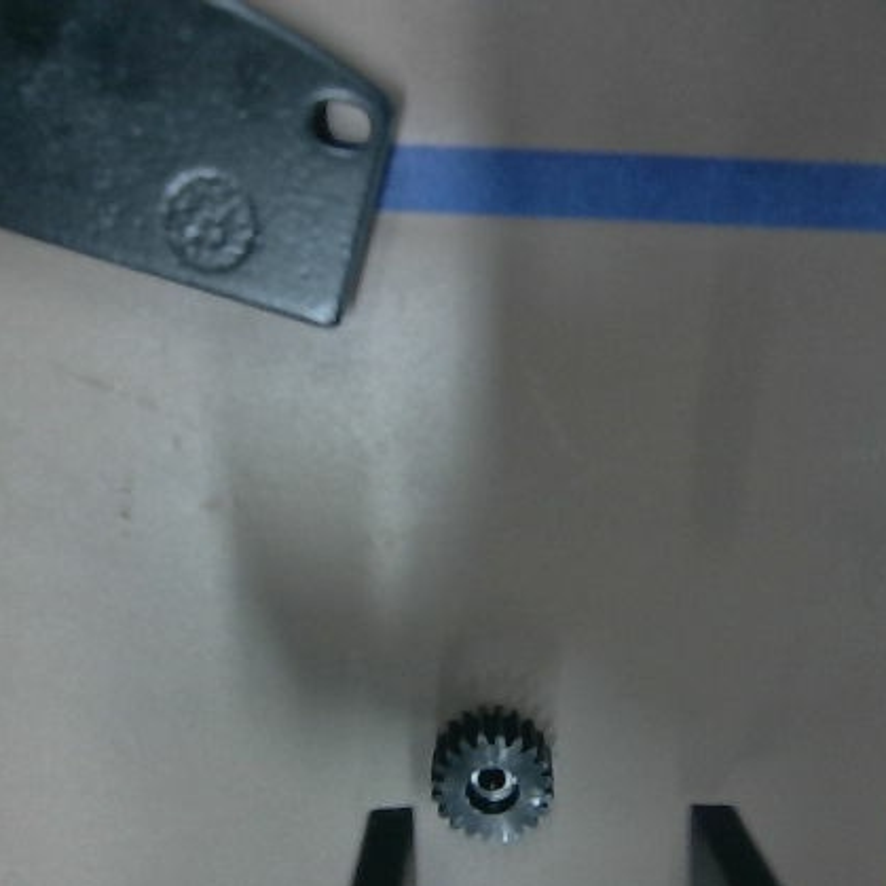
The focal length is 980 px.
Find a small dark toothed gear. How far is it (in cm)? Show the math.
Location: (491, 760)
Edge pixels: (492, 709), (492, 838)
Apparent size = 838 − 709 = 129 px
True size ≈ 2.2 cm
Distance from the camera = focal length × true size ÷ apparent size = 980 × 2.2 ÷ 129 = 16.7 cm
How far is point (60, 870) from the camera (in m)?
0.189
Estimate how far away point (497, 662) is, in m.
0.177
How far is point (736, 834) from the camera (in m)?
0.144
